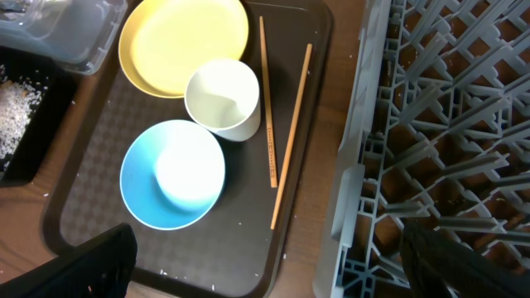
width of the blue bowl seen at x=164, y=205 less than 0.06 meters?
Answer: Nope
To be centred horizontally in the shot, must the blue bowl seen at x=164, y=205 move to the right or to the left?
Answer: right
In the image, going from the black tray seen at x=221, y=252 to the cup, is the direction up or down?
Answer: up
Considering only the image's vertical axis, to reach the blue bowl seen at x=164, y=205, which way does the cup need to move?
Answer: down
